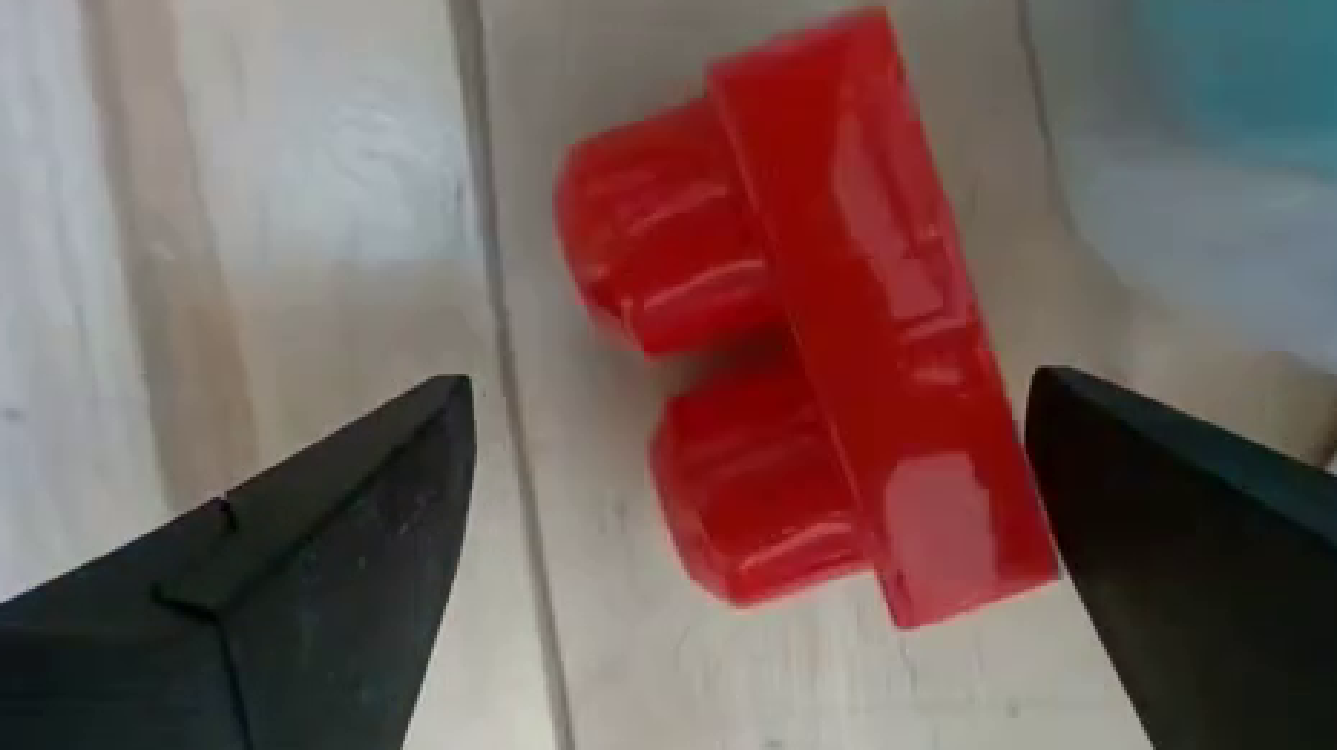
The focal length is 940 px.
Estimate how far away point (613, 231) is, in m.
0.102
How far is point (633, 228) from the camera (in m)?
0.101
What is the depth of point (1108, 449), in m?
0.090
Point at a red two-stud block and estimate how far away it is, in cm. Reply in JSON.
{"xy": [751, 208], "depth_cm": 9.5}
